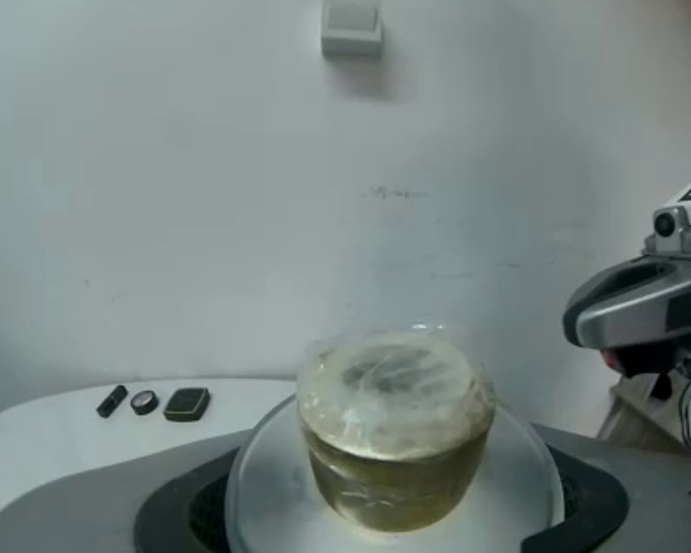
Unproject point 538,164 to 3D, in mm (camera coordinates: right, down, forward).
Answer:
(374, -232, 424)

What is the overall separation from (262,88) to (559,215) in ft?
2.01

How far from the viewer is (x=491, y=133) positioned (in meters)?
0.40

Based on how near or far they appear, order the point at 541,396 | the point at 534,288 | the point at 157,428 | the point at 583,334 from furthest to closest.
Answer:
the point at 541,396
the point at 534,288
the point at 157,428
the point at 583,334

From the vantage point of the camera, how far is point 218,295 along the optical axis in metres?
0.45

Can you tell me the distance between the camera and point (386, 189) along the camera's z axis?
1.381 ft

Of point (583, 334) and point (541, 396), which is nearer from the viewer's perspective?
point (583, 334)

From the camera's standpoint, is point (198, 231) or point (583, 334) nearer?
point (583, 334)

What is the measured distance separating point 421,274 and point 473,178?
20.0cm

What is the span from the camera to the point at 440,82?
0.38m

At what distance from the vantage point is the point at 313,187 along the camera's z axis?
1.353 ft

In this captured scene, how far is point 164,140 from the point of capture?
37.0 cm

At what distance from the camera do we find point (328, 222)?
0.43 m

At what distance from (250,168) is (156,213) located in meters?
0.18

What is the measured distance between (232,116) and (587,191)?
28.48 inches

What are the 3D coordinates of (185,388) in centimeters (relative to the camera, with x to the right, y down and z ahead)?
(-29.7, 19.8, 42.9)

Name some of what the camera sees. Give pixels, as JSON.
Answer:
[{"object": "small container", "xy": [393, 438]}]

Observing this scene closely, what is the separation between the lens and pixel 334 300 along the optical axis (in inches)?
18.29
